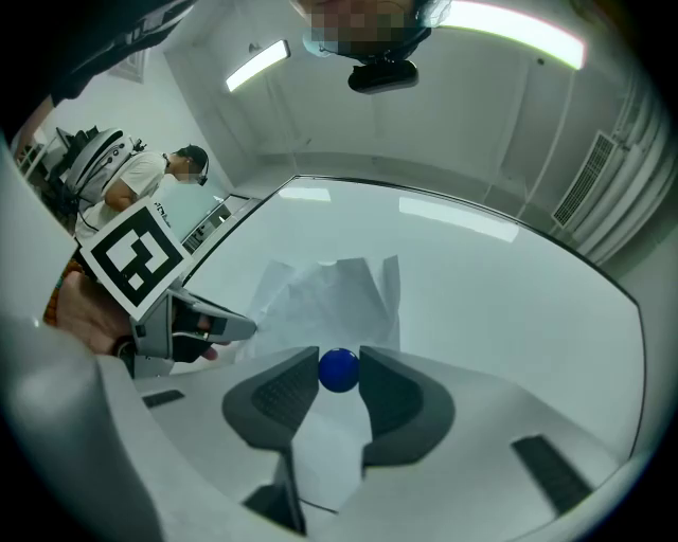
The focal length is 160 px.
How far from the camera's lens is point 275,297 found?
0.224m

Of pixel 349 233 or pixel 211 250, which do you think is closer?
pixel 349 233

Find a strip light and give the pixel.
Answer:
[257,62]

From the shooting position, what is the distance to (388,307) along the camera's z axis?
0.191 m

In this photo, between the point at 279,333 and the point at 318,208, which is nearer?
the point at 279,333

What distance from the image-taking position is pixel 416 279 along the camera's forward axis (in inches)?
8.17

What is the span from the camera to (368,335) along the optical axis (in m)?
0.177

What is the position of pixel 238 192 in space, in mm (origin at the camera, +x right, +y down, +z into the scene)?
(-2058, -1582, 2809)

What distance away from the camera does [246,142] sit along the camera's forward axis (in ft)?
8.552

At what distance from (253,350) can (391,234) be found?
0.905ft

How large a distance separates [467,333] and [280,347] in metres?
0.231

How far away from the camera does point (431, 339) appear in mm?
161

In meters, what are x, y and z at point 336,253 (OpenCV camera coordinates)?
(-0.004, -0.025, 0.263)

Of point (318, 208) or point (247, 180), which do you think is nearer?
point (318, 208)

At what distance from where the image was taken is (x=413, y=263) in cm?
22.3

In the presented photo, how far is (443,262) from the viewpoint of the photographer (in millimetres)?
214

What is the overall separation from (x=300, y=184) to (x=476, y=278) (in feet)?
1.625

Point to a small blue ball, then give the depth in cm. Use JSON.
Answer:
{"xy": [339, 369], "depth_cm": 10.4}

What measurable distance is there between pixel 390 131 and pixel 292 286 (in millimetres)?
2186
